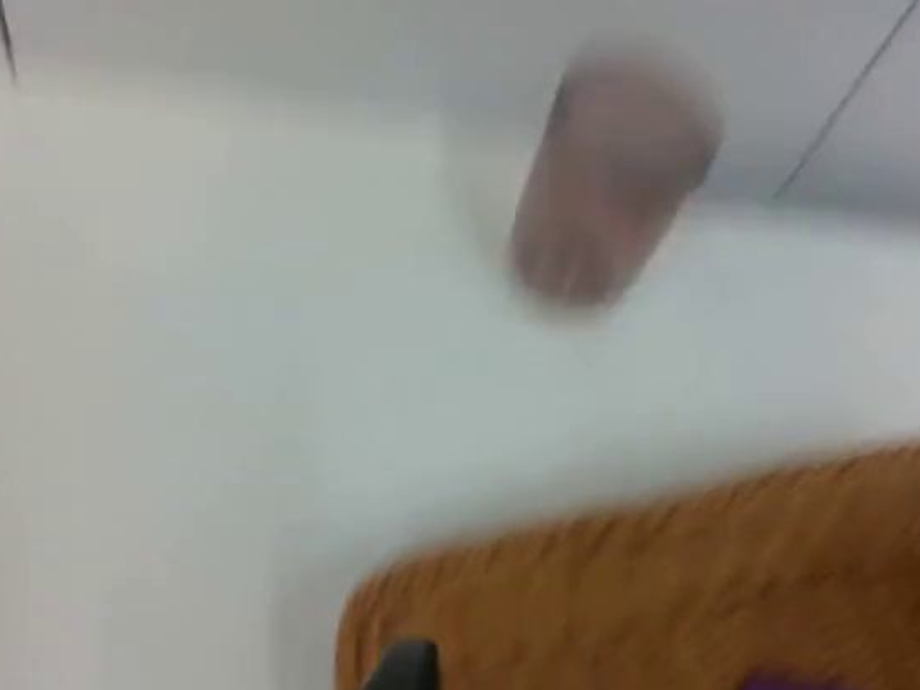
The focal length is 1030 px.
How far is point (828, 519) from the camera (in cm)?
44.4
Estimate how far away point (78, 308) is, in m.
0.461
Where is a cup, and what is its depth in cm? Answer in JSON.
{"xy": [608, 182], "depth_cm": 43.6}
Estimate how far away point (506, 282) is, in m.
0.521
